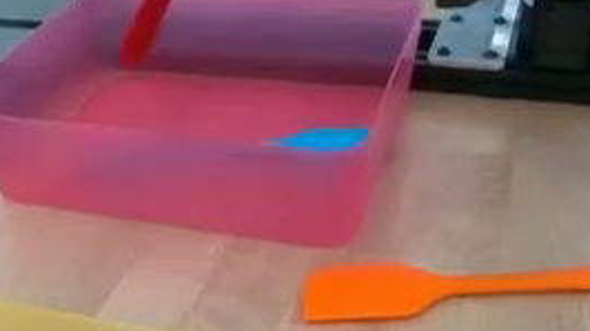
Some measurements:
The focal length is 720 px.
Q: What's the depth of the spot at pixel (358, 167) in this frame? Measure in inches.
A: 14.2in
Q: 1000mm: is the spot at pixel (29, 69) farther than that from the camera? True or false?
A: False
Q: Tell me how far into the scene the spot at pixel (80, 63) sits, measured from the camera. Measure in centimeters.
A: 54.1cm
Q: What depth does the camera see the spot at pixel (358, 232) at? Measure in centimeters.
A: 39.8cm
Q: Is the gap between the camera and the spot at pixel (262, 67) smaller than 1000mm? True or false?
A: True
